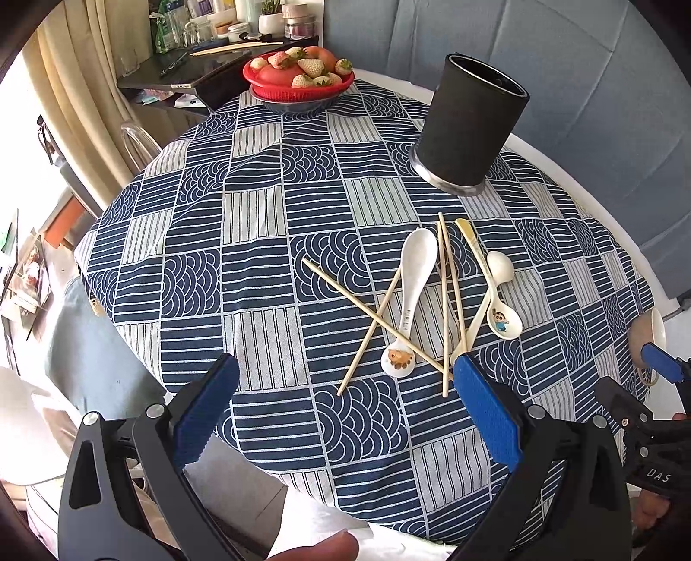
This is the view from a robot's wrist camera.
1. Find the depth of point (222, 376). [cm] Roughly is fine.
9 centimetres
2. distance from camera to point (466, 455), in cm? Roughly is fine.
19 centimetres
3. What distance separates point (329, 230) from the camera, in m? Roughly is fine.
0.28 metres
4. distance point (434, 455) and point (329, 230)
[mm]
247 millimetres
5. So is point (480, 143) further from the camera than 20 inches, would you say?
No
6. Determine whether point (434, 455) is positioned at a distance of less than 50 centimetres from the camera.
Yes
